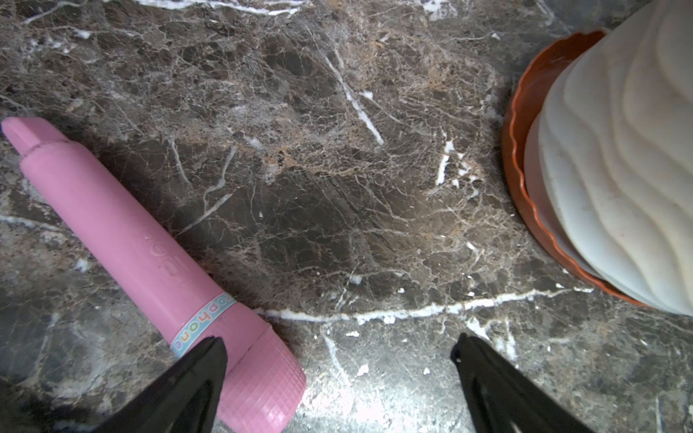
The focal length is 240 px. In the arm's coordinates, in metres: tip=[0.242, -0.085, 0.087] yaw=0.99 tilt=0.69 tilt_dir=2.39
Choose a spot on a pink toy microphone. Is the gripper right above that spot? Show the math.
Pink toy microphone: pixel (191, 310)
Going straight down, the gripper lands at: (325, 311)
Gap right in the picture ≈ -0.073 m
Gap up in the picture ≈ 0.009 m
Picture right, in the arm's axes = (cos(yaw), sin(yaw)) = (cos(0.99), sin(0.99)) = (0.549, 0.836)
Picture up, in the arm's axes = (-sin(yaw), cos(yaw)) = (-0.836, 0.549)
Move = gap right · picture right + gap up · picture up = -0.073 · (0.549, 0.836) + 0.009 · (-0.836, 0.549) = (-0.048, -0.056) m
Target = tip + move = (0.242, -0.085) + (-0.048, -0.056) = (0.194, -0.141) m
Distance to move = √((-0.048)² + (-0.056)²) = 0.074 m
Lined up (within 0.02 m)? 0.074 ≥ 0.02, so no
